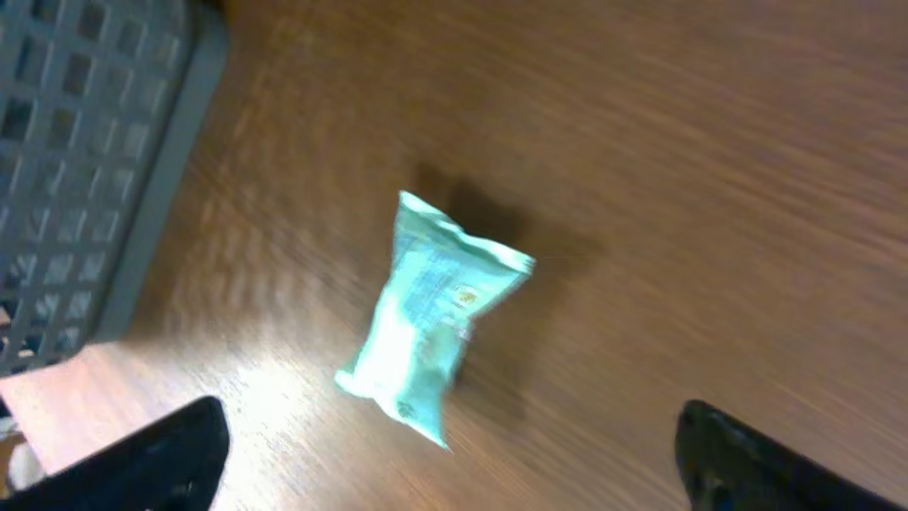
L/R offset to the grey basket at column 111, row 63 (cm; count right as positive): -22.9
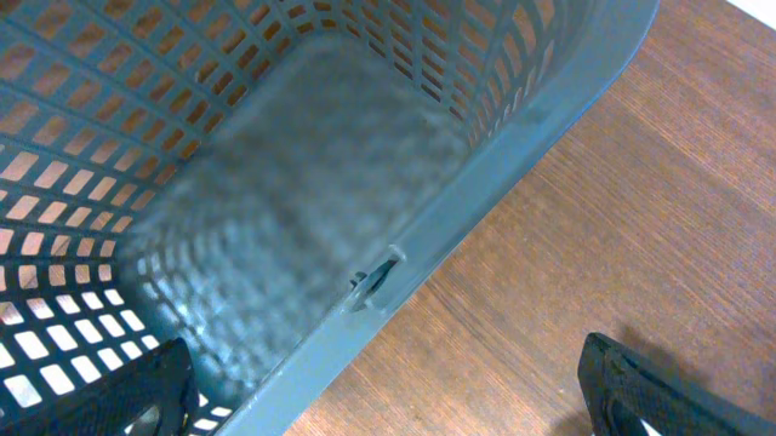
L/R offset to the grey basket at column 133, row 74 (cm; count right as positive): -19.9
